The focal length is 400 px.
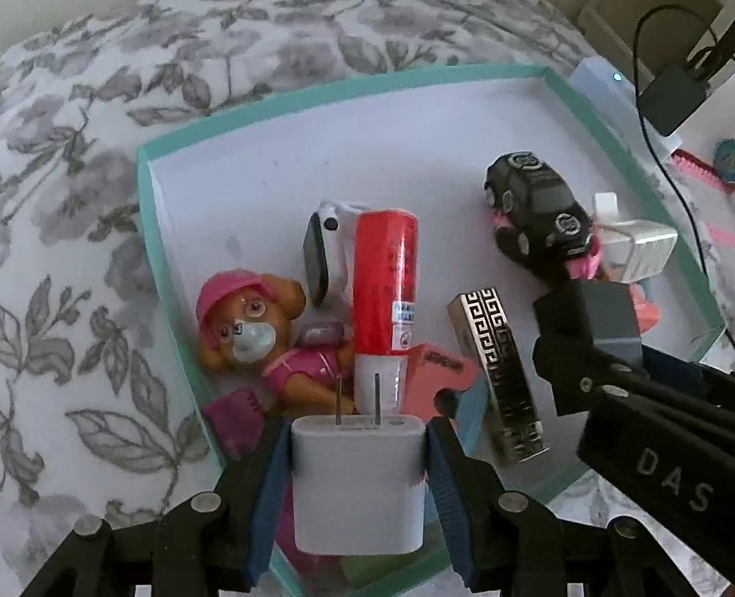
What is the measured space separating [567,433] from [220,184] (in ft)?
0.719

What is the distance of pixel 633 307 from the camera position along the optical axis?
5.57 inches

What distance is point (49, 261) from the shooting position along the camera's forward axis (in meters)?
0.170

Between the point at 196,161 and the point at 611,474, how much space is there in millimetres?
222

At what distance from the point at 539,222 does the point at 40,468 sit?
10.19 inches

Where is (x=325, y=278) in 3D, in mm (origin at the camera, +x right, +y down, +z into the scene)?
(-16, -7, 151)

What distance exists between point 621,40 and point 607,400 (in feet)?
1.809

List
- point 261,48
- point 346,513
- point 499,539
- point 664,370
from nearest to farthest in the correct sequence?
point 499,539, point 346,513, point 664,370, point 261,48

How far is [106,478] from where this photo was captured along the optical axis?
0.138 m

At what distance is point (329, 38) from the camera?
0.248 meters

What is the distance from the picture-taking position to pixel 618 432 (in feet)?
0.229

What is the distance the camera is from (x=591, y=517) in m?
0.159

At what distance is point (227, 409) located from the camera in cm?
13.1

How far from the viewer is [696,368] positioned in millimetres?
115

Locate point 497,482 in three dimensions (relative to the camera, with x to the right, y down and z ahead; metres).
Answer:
(0.030, 0.042, 0.082)

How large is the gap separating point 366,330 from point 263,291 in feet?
0.136

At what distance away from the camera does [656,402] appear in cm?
8.0

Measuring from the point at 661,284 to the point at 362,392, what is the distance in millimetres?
223

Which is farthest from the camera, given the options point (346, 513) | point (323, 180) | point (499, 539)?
point (323, 180)

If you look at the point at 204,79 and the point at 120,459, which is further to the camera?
the point at 204,79

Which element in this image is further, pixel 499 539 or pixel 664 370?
pixel 664 370

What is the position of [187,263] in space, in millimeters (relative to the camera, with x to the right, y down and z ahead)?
(-86, -18, 179)

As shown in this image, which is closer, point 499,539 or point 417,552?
point 499,539
